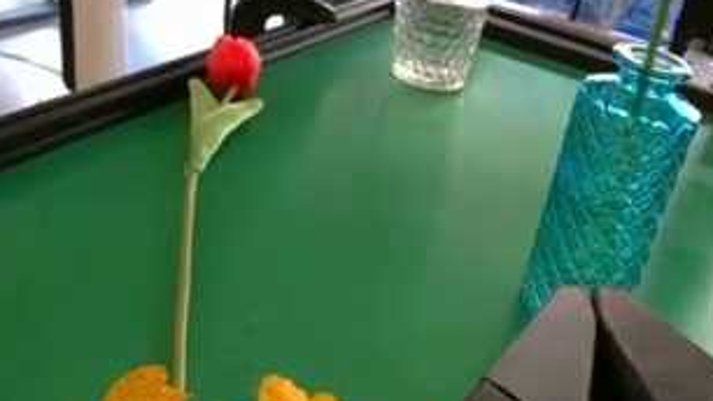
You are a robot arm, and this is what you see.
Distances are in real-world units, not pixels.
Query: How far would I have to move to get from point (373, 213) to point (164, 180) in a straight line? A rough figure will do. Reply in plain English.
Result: About 12 cm, straight-line.
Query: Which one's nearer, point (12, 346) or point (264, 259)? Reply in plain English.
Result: Point (12, 346), by the look of it.
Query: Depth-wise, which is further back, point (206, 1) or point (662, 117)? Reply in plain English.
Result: The farther one is point (206, 1).
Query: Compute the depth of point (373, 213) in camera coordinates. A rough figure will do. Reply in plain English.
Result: Its depth is about 44 cm.
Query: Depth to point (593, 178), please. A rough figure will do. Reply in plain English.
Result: Depth: 33 cm.
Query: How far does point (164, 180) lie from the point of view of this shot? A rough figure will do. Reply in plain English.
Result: Somewhere near 44 cm.
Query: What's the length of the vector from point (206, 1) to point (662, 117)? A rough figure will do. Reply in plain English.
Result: It's about 323 cm.
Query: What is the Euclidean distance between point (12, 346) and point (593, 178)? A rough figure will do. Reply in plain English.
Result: I'd say 24 cm.
